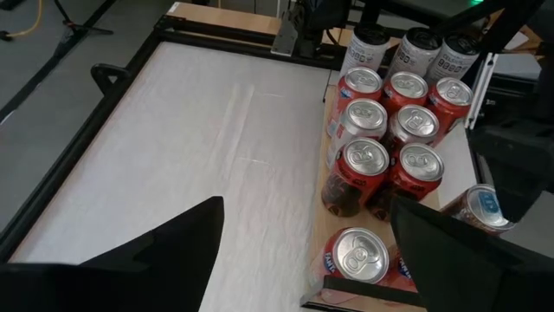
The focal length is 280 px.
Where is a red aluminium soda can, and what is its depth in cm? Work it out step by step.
Pixel: (404, 87)
Edges: (384, 97), (426, 83)
Size in pixels = sqrt((426 - 384)**2 + (97 - 83)**2) = 44 px
True size ~ 6.7 cm
Depth = focal length * true size / size in pixels = 280 * 6.7 / 44 = 42.6 cm
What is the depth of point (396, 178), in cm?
33.7
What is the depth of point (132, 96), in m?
0.589
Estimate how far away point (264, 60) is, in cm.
67.4
